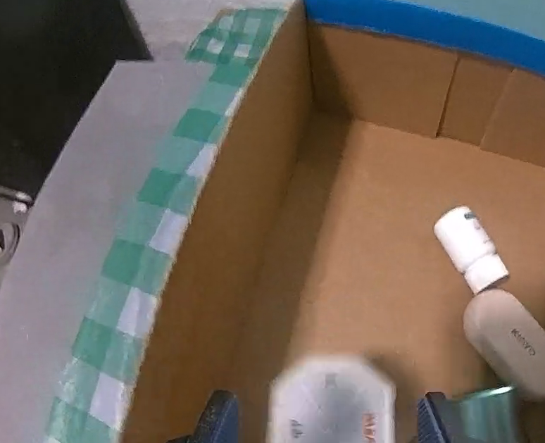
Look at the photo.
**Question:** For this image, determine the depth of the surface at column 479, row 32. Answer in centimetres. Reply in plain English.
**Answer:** From the lens, the surface at column 479, row 32 is about 20.1 cm away.

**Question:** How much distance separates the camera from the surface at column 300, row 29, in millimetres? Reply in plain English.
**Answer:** Along the camera's viewing axis, the surface at column 300, row 29 is 235 mm out.

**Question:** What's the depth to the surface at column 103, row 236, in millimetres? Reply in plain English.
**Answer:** The surface at column 103, row 236 lies at roughly 297 mm from the camera.

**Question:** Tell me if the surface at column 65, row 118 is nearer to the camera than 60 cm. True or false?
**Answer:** false

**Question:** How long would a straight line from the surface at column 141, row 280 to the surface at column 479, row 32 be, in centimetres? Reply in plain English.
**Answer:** Taking depth into account, the surface at column 141, row 280 and the surface at column 479, row 32 are 25.5 cm apart.

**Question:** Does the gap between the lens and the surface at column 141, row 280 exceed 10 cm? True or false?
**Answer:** true

